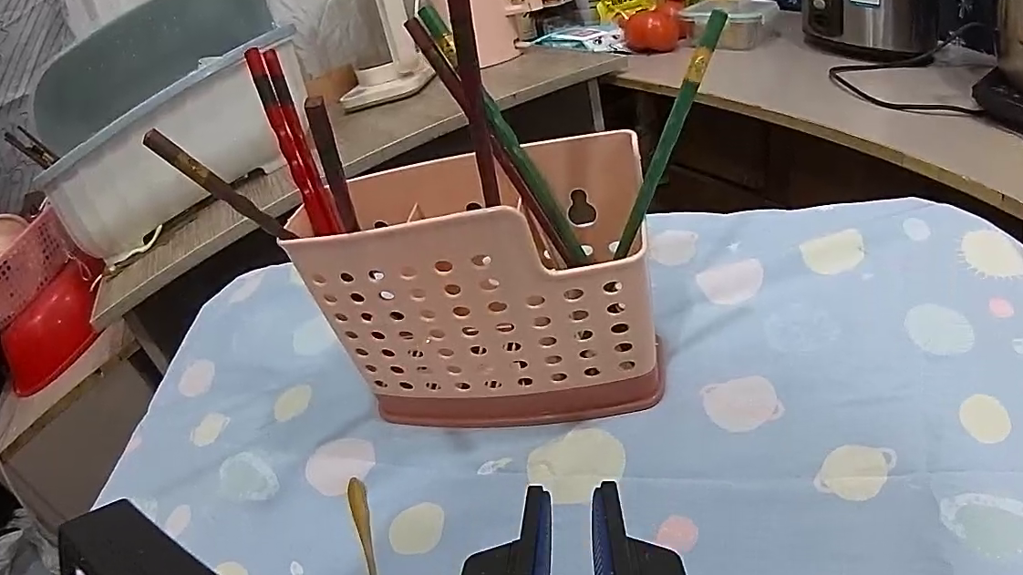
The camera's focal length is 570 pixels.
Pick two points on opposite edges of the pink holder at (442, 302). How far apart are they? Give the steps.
Real span ~ 15.9 cm
Edge pixels: (452, 157), (494, 425)
Apparent span = sqrt((494 - 452)**2 + (425 - 157)**2) = 271 px
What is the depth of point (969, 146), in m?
0.48
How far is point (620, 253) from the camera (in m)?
0.29
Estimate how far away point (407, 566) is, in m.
0.28
